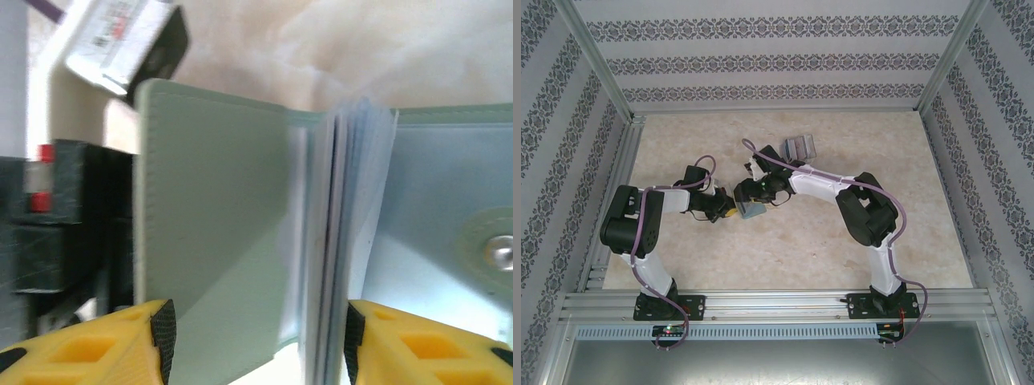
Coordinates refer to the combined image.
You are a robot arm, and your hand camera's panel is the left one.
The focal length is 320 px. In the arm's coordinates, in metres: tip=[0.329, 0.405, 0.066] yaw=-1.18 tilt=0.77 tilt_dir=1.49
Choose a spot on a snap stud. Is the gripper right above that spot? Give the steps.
Snap stud: pixel (501, 251)
Where the gripper would land: (342, 265)
Error right in the picture ≈ 0.054 m
Error up in the picture ≈ 0.016 m
Picture right, in the arm's axes = (cos(yaw), sin(yaw)) = (cos(-1.18), sin(-1.18)) = (0.381, -0.925)
Picture up, in the arm's axes = (-sin(yaw), cos(yaw)) = (0.925, 0.381)
Move = error right * picture right + error up * picture up = 0.054 * (0.381, -0.925) + 0.016 * (0.925, 0.381) = (0.035, -0.044) m
Target = tip + move = (0.329, 0.405) + (0.035, -0.044) = (0.364, 0.361) m
Length of the move = sqrt(0.035^2 + (-0.044)^2) = 0.056 m
Lined up (within 0.02 m)? 0.056 >= 0.02, so no
